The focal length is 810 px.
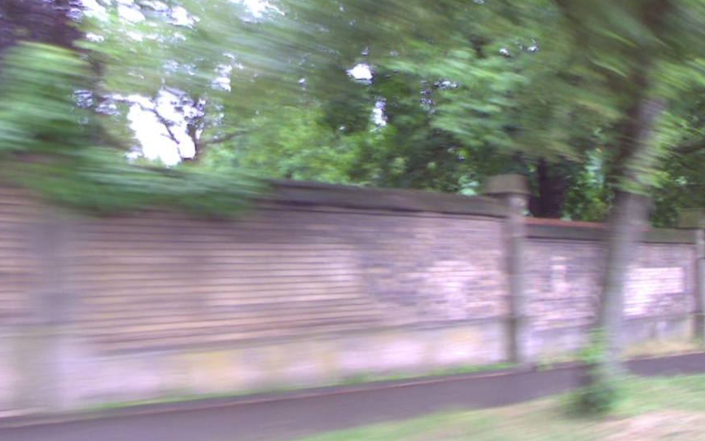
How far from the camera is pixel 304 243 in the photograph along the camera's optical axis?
33.7 feet

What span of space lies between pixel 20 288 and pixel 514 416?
503 cm

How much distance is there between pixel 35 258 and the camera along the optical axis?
7276mm

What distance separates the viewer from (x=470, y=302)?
13202mm

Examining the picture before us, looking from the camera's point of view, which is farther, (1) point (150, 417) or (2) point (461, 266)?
(2) point (461, 266)

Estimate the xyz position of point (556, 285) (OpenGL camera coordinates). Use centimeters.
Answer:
(354, -115, -1532)

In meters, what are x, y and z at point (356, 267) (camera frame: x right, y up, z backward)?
(0.03, -0.61, -11.04)

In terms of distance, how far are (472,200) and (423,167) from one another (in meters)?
21.4

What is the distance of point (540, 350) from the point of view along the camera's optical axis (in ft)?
46.3

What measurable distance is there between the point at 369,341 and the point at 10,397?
534cm

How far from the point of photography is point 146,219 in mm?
8301

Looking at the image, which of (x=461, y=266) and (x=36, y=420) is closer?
(x=36, y=420)

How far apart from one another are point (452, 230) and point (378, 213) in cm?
183

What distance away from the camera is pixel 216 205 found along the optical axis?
8856mm

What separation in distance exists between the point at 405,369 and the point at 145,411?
4.93m

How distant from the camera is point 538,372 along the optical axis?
43.3 feet

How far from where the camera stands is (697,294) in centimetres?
2088

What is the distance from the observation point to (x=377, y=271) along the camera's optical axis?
11.4 m

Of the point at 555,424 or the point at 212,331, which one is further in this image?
the point at 212,331

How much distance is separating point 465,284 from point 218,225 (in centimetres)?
520

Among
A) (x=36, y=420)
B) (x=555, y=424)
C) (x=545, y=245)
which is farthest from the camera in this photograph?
(x=545, y=245)

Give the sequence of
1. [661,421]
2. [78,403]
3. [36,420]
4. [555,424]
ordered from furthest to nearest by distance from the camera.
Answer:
[661,421]
[555,424]
[78,403]
[36,420]

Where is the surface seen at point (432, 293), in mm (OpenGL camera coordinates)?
(1152, -1052, -12440)
